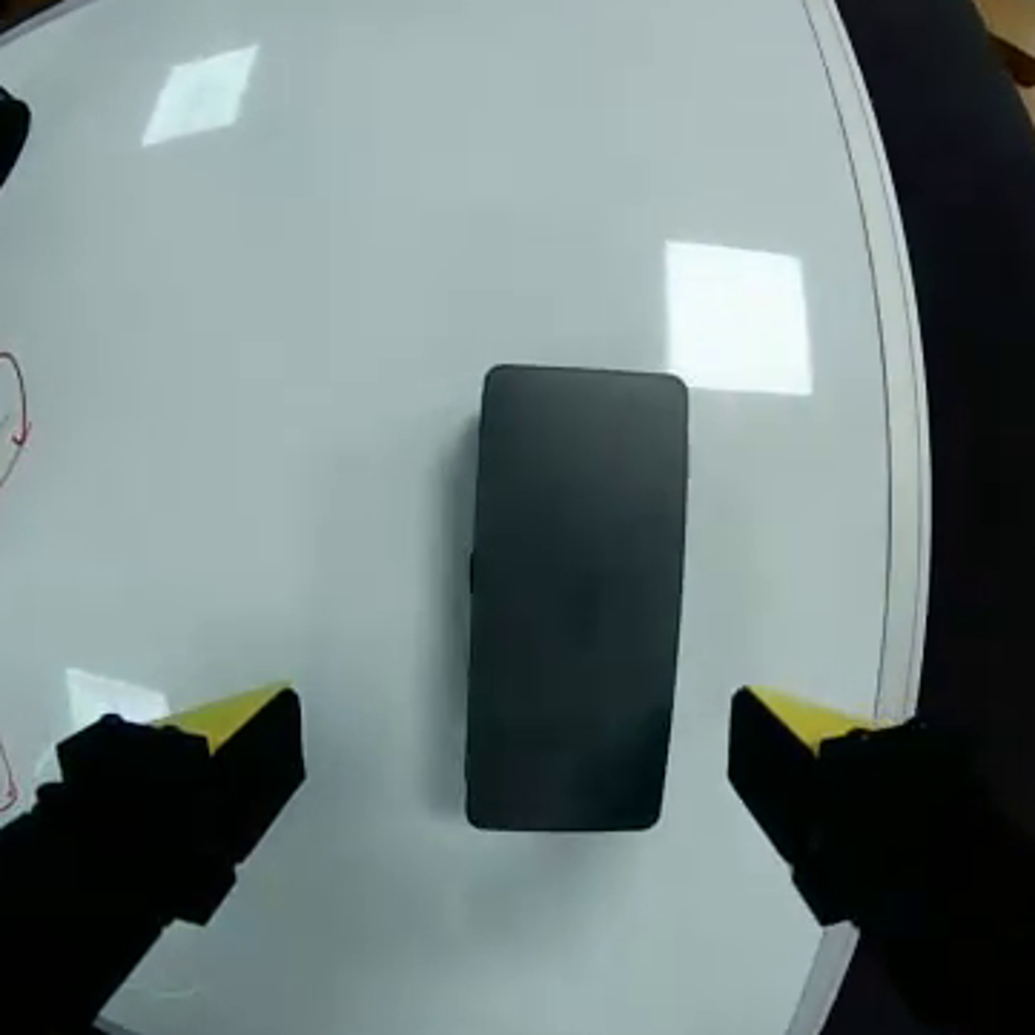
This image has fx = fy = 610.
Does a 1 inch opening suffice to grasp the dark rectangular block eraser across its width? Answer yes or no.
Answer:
No
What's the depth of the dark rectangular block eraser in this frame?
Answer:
~5.4 inches
